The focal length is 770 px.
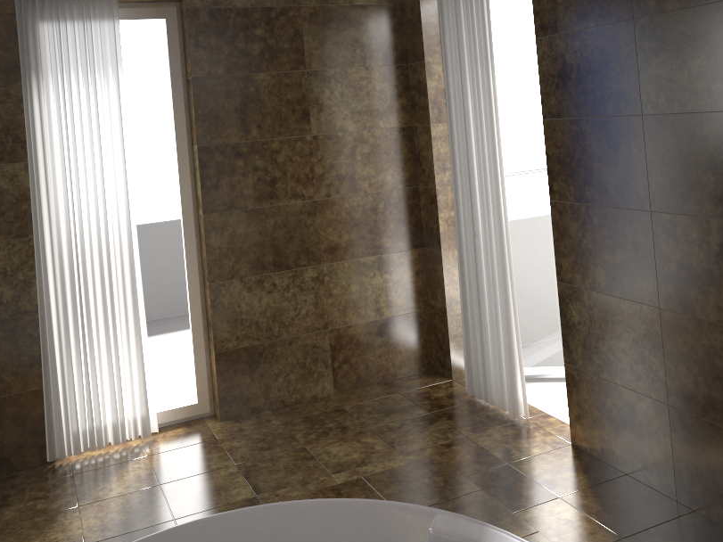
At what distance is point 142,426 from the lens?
398 cm

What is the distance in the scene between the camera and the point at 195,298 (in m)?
4.16

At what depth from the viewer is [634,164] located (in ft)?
9.52

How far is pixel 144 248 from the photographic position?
21.1 feet

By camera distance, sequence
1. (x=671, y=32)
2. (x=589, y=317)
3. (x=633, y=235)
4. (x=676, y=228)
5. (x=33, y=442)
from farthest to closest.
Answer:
(x=33, y=442) → (x=589, y=317) → (x=633, y=235) → (x=676, y=228) → (x=671, y=32)

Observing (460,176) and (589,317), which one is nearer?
(589,317)

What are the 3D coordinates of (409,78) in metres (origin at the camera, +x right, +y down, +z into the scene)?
(0.28, -1.11, 4.36)

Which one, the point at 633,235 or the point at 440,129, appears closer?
the point at 633,235

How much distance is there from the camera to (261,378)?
168 inches

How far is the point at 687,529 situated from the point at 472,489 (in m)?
0.73

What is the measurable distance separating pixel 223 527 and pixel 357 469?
2.84ft

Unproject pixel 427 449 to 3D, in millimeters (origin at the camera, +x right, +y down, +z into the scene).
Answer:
(293, 775, 3691)

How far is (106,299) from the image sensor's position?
12.6 ft

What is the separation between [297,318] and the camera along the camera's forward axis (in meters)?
4.30

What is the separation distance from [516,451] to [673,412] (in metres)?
0.80

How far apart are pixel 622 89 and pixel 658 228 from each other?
53 cm

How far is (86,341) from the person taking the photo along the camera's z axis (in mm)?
3858

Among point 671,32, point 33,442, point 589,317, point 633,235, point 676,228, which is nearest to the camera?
point 671,32

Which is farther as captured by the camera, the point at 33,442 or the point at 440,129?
the point at 440,129

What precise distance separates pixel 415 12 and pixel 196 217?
1.66 m

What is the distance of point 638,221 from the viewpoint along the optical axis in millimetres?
2948

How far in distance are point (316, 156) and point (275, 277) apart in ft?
2.25

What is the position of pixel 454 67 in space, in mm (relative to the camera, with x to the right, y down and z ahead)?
(477, -1028, 3830)
